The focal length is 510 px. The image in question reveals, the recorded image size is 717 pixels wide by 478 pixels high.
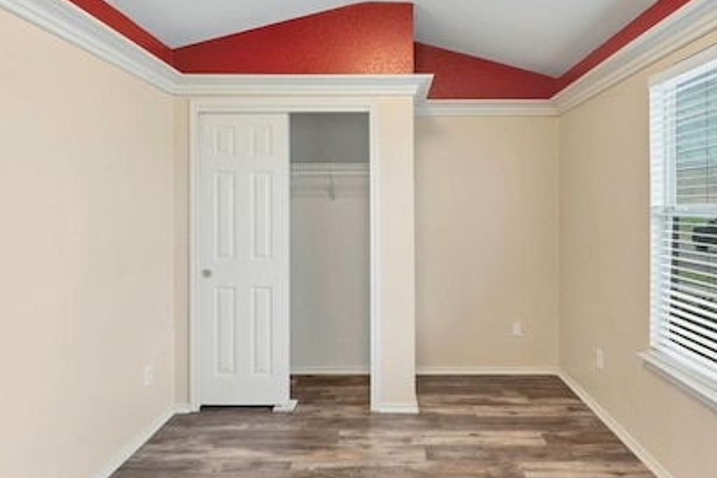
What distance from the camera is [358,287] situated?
14.2 feet

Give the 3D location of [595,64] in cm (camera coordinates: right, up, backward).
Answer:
(157, 115, -324)

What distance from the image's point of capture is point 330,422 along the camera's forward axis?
332 cm

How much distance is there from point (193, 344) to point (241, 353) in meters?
0.32

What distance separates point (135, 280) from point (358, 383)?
1894mm

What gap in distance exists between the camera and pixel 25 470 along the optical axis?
2.14m

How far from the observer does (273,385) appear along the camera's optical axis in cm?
358

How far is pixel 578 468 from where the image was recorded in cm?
261

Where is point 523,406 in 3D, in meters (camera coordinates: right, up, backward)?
(1.14, -1.15, -3.47)

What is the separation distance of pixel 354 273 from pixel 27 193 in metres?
2.60

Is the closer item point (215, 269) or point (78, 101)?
point (78, 101)

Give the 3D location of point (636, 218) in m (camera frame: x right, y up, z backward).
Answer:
(1.57, 0.11, -2.76)

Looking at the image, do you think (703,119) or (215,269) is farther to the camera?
(215,269)

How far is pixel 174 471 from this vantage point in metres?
2.74

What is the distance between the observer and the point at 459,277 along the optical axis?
418 cm

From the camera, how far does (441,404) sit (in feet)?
11.7

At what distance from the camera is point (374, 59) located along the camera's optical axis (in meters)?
3.36

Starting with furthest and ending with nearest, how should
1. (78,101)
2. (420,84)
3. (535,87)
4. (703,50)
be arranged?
1. (535,87)
2. (420,84)
3. (78,101)
4. (703,50)

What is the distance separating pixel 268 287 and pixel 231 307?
286 mm

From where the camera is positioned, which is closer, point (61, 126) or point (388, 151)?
point (61, 126)

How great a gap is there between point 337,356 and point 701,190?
3.00m

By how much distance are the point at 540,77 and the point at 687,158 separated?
193 cm

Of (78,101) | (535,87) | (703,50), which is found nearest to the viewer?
(703,50)
